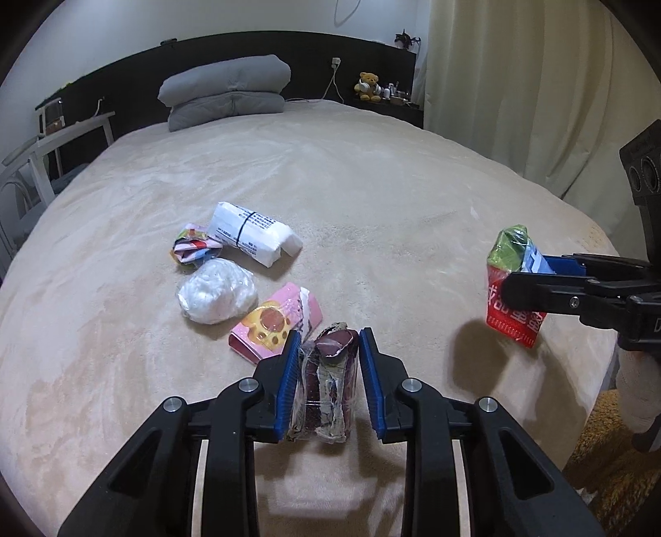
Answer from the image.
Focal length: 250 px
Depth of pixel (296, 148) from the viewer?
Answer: It's roughly 48.7 centimetres from the lens.
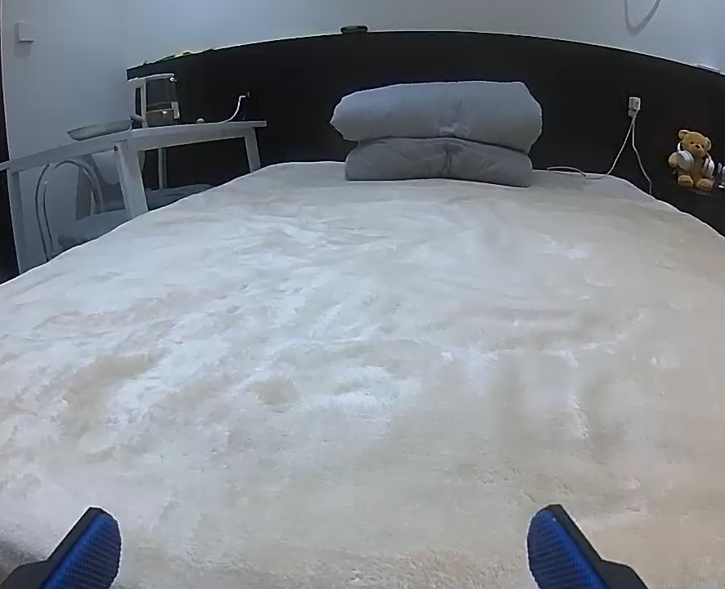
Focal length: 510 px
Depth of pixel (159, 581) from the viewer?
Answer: It's roughly 22.1 centimetres from the lens.
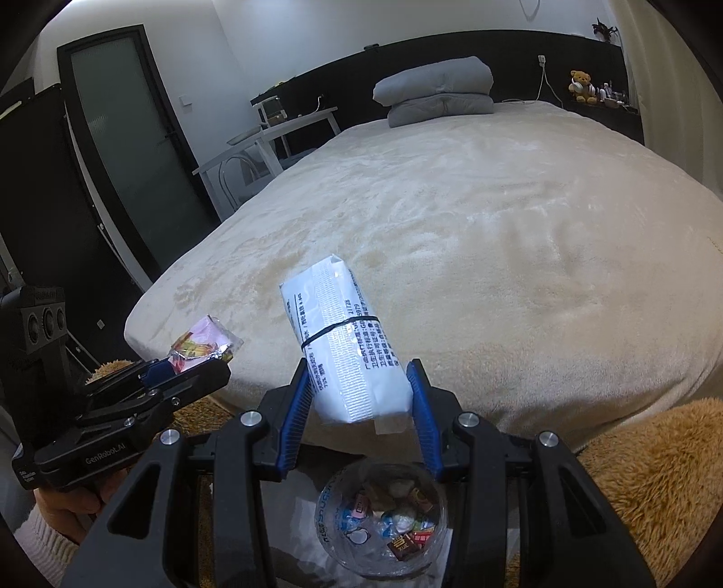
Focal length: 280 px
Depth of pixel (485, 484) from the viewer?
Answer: It's roughly 5.0 centimetres from the lens.
